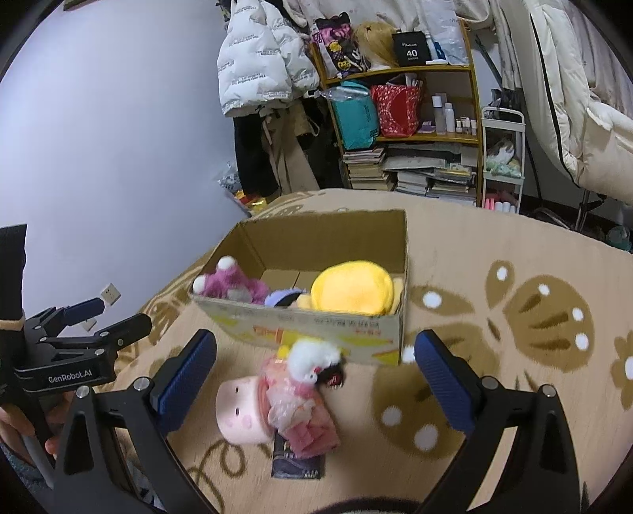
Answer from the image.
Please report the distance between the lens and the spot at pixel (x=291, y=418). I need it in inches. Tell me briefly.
Looks like 7.7 inches.
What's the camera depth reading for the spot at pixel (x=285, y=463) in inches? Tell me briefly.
Maybe 6.9 inches.
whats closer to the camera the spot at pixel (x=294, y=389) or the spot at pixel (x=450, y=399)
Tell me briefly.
The spot at pixel (x=450, y=399), it seems.
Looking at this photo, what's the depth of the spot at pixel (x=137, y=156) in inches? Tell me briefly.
34.2 inches from the camera.
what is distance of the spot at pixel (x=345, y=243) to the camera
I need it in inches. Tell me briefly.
Estimated at 12.9 inches.
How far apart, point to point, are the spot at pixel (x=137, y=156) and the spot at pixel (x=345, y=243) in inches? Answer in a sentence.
I'd say 45.8 inches.
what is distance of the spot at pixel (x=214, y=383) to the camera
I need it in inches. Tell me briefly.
Around 11.2 inches.
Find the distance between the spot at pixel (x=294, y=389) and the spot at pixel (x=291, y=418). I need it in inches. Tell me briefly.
About 1.4 inches.
